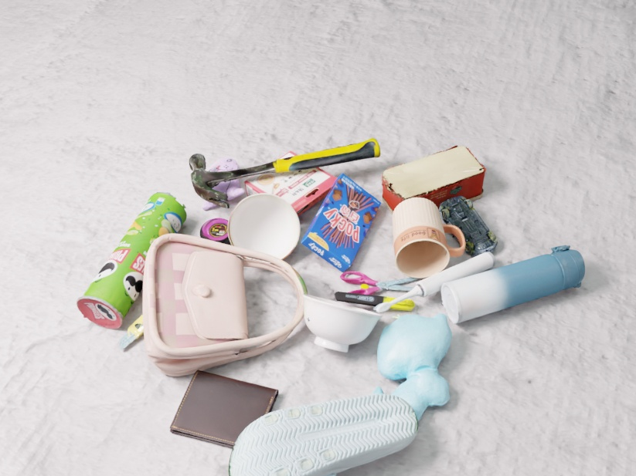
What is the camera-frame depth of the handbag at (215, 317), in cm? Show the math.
Edges: (141, 305), (303, 305)
True size across the view ≈ 23.5 cm
Size in the image = 303 - 141 = 162 px
Focal length ≈ 710 px
Depth = focal length · true size / size in the image = 710 · 23.5 / 162 = 103.0 cm
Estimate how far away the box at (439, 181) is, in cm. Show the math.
Edges: (382, 193), (485, 169)
True size across the view ≈ 18.1 cm
Size in the image = √((485 - 382)² + (193 - 169)²) = 106 px
Depth = focal length · true size / size in the image = 710 · 18.1 / 106 = 121.2 cm
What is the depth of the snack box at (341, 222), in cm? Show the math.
Edges: (362, 187), (323, 259)
True size across the view ≈ 13.3 cm
Size in the image = √((362 - 323)² + (259 - 187)²) = 82 px
Depth = focal length · true size / size in the image = 710 · 13.3 / 82 = 115.2 cm
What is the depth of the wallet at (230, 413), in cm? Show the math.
Edges: (187, 387), (272, 409)
True size across the view ≈ 11.9 cm
Size in the image = √((272 - 187)² + (409 - 387)²) = 88 px
Depth = focal length · true size / size in the image = 710 · 11.9 / 88 = 96.0 cm
